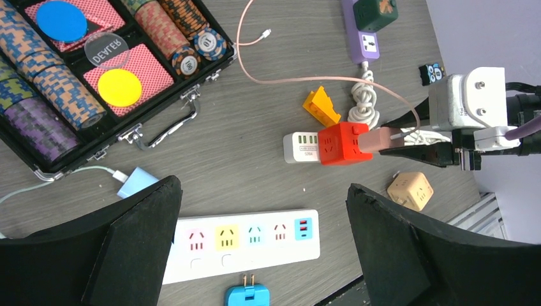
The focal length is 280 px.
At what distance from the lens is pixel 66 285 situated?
63 millimetres

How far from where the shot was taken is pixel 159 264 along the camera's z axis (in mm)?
117

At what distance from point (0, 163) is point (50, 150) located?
0.233 ft

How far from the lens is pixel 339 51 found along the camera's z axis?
556 mm

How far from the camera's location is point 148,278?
0.348ft

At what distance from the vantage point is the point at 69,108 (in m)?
0.306

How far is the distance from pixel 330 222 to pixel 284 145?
16.5cm

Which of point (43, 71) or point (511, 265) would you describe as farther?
point (43, 71)

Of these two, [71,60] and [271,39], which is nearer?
[71,60]

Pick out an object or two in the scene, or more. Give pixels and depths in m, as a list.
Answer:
- purple strip (364, 38): 0.549 m
- plug (379, 141): 0.351 m
- cube (340, 143): 0.414 m

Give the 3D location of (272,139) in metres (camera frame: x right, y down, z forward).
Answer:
(0.003, -0.023, 0.465)

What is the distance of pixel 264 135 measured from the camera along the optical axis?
0.460 metres

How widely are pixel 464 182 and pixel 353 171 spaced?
0.369 meters

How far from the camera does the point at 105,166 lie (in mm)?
354

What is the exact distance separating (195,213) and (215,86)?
0.197 m

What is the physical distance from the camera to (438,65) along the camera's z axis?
67.0 centimetres

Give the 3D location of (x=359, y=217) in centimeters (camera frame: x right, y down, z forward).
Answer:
(4.1, 3.0, 12.8)

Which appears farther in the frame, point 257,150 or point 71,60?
point 257,150
